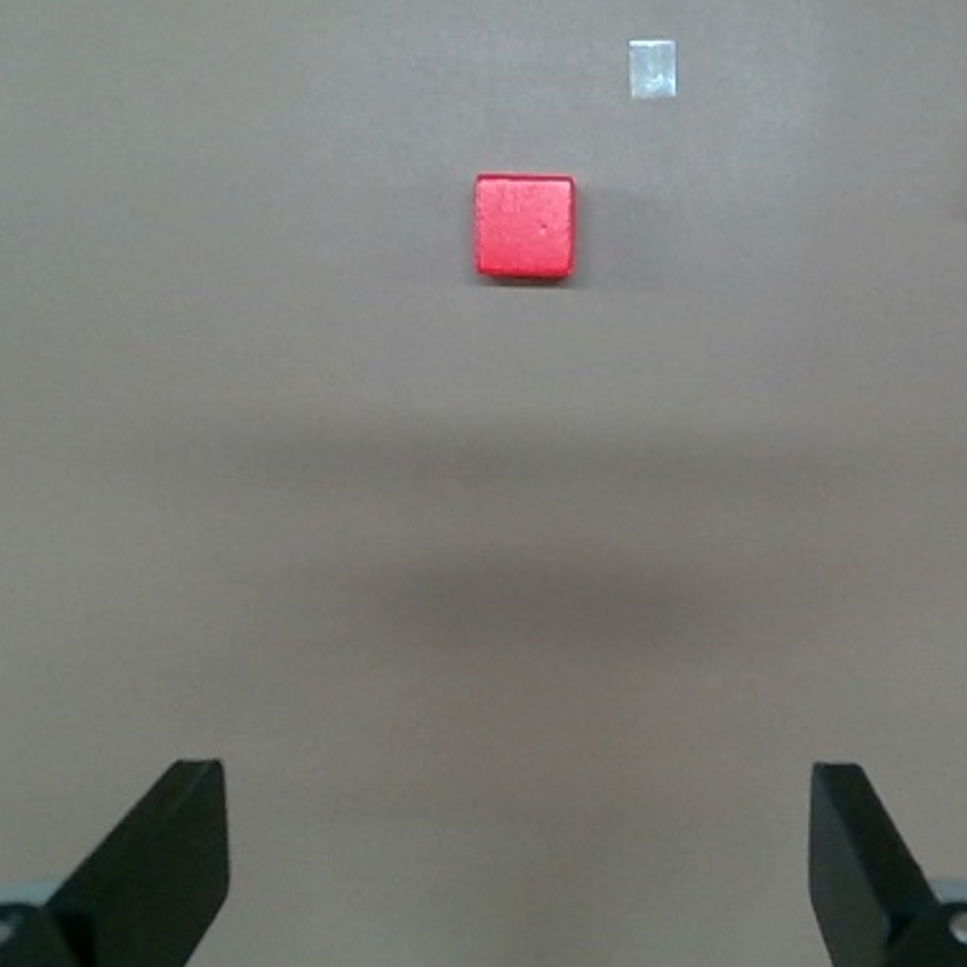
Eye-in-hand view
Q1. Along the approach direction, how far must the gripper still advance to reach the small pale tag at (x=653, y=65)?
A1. approximately 37.8 centimeters

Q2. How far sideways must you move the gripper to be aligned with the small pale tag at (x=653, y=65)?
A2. right by 4.6 centimeters

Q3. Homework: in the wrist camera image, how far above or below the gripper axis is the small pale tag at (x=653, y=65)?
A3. up by 21.2 centimeters

